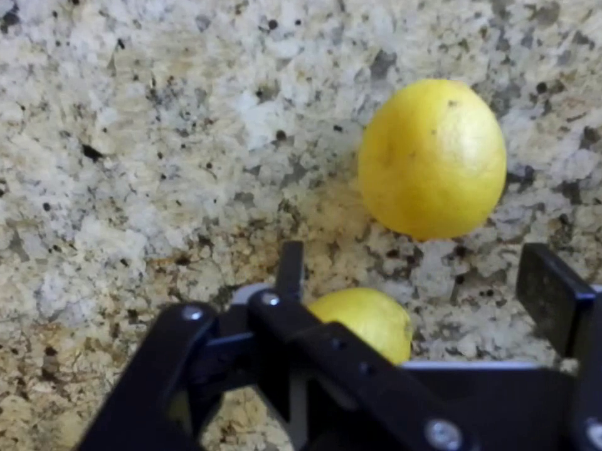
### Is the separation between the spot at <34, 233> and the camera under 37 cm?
yep

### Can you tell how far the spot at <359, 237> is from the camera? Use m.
0.230

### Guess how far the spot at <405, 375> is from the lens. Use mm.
82

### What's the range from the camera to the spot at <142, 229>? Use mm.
247

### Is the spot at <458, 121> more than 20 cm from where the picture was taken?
nope

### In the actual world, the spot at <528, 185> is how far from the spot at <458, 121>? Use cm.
7.4

